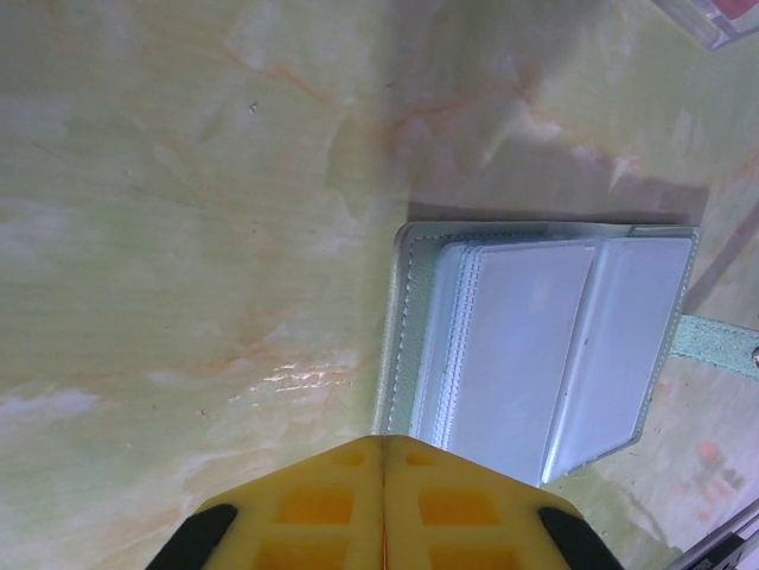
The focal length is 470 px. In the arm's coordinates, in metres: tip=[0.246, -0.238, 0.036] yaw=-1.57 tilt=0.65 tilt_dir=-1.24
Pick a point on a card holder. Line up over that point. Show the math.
Card holder: at (534, 344)
Spot straight below the gripper: (326, 380)
Error right in the image ≈ 0.065 m
Error up in the image ≈ -0.003 m
Image right, in the arm's axes = (cos(yaw), sin(yaw)) = (cos(-1.57), sin(-1.57)) = (0.001, -1.000)
Image up, in the arm's axes = (-sin(yaw), cos(yaw)) = (1.000, 0.001)
Move = error right * image right + error up * image up = 0.065 * (0.001, -1.000) + (-0.003) * (1.000, 0.001) = (-0.003, -0.065) m
New position = tip + move = (0.246, -0.238) + (-0.003, -0.065) = (0.243, -0.303) m
Length of the move = sqrt((-0.003)^2 + (-0.065)^2) = 0.065 m
Lined up before moving (within 0.02 m)? 0.065 >= 0.02, so no
